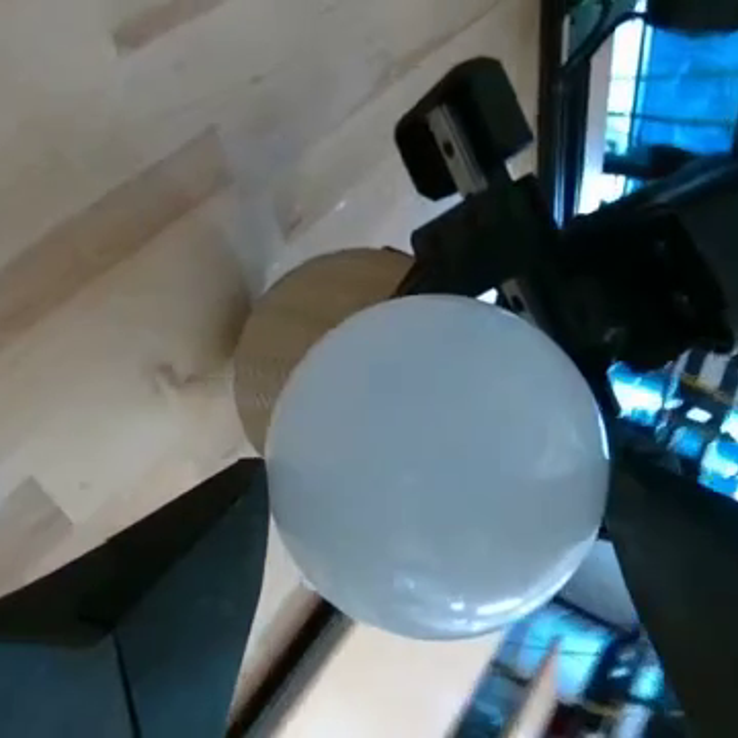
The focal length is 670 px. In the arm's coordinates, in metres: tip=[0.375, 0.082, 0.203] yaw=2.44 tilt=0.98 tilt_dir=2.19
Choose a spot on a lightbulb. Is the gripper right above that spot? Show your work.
Lightbulb: at (435, 466)
Going straight down, the gripper lands at: (445, 485)
Offset right in the picture ~ -0.006 m
Offset up in the picture ~ 0.008 m
Picture right, in the arm's axes = (cos(yaw), sin(yaw)) = (cos(2.44), sin(2.44)) = (-0.764, 0.645)
Picture up, in the arm's axes = (-sin(yaw), cos(yaw)) = (-0.645, -0.764)
Move = offset right * picture right + offset up * picture up = -0.006 * (-0.764, 0.645) + 0.008 * (-0.645, -0.764) = (-0.001, -0.010) m
Goal = tip + move = (0.375, 0.082) + (-0.001, -0.010) = (0.374, 0.072) m
Length of the move = sqrt((-0.001)**2 + (-0.010)**2) = 0.010 m
Lined up (within 0.02 m)? 0.010 < 0.02, so yes
